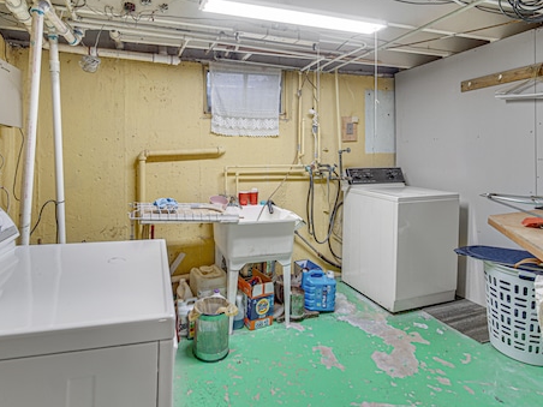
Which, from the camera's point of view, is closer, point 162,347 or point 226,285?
point 162,347

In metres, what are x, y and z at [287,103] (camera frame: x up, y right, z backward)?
(1.04, 0.15, -3.40)

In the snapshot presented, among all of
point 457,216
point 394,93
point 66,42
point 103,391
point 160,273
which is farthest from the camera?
point 394,93

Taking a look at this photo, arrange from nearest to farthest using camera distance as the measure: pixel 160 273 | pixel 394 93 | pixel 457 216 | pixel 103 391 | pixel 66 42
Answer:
pixel 103 391
pixel 160 273
pixel 66 42
pixel 457 216
pixel 394 93

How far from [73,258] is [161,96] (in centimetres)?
201

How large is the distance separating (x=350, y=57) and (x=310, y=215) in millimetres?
1628

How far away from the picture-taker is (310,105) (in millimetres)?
3484

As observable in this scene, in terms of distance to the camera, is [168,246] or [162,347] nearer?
[162,347]

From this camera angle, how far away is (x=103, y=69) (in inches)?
104

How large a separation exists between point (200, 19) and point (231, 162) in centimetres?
133

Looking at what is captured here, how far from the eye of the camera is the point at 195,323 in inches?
91.7

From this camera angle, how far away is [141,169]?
2.81 m

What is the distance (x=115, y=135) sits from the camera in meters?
2.77

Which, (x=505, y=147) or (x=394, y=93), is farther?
(x=394, y=93)

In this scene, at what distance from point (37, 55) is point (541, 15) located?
10.1ft

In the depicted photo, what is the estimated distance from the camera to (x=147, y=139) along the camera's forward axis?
2.88m

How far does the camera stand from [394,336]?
260 centimetres

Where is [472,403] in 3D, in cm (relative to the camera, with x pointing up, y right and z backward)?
(-107, 107, -199)

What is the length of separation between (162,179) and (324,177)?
1.69m

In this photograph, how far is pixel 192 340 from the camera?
7.93ft

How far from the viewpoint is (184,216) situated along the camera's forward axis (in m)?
2.36

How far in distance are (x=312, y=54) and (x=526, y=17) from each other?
1.46 meters

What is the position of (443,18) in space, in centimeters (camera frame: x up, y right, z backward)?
(128, 116, -233)
